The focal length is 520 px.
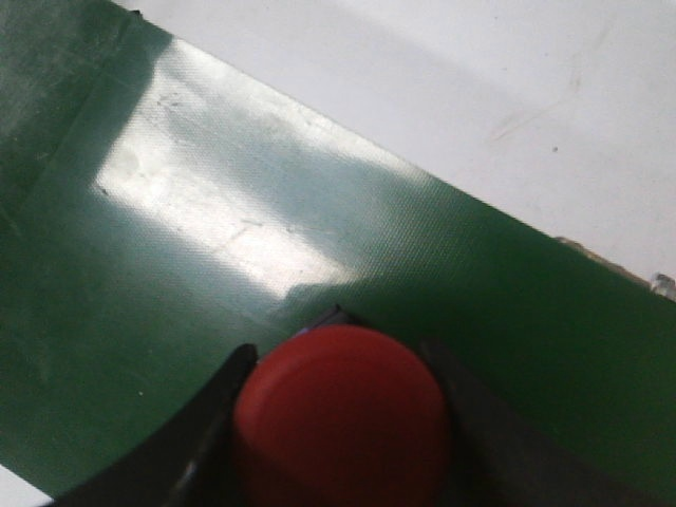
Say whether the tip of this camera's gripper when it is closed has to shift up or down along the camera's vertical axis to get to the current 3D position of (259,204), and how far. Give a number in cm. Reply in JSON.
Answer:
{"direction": "up", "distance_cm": 4.4}

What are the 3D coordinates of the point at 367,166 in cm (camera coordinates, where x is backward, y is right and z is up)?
(-17.1, 1.1, 2.5)

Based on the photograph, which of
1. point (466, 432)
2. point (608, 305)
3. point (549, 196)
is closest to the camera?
point (466, 432)

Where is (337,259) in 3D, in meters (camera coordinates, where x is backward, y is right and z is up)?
(-0.169, 0.001, -0.006)

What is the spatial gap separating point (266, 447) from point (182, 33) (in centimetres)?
22.9

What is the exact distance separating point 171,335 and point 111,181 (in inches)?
2.16

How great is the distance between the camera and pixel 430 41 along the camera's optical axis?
0.825 ft

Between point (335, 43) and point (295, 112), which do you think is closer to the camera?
point (295, 112)

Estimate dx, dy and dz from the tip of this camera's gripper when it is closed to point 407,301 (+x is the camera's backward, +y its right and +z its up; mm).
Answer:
(-51, 20, 13)

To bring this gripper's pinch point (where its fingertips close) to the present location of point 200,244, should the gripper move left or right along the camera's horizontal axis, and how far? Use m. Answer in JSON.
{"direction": "left", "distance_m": 0.047}

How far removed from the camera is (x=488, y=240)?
0.168 meters

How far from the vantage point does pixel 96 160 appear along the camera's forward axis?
174 mm

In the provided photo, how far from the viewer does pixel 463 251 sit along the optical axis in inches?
6.62

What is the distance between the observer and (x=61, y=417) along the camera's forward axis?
0.543 ft

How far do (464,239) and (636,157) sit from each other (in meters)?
0.128

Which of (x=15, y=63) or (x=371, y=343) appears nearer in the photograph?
(x=371, y=343)

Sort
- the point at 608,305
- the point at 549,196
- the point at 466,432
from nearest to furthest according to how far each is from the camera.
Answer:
the point at 466,432
the point at 608,305
the point at 549,196

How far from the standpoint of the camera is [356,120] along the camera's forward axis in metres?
0.248

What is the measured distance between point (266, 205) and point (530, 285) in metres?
0.089

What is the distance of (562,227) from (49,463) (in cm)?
22.1

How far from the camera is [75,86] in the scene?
0.177 meters

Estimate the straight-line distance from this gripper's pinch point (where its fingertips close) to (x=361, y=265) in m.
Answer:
0.058

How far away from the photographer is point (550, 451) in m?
0.073

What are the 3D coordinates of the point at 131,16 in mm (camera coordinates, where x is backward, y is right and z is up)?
(-179, -69, 77)

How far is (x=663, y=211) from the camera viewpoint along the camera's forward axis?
0.239 m

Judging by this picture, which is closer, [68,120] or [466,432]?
[466,432]

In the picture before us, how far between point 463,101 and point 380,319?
0.130 metres
